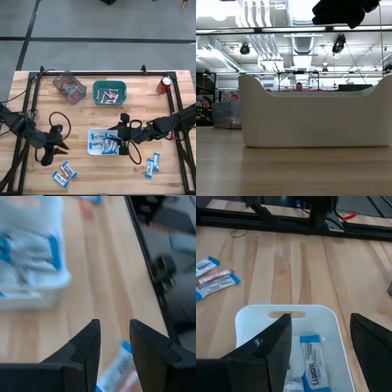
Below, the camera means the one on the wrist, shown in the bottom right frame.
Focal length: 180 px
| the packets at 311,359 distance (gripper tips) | 18 centimeters. |
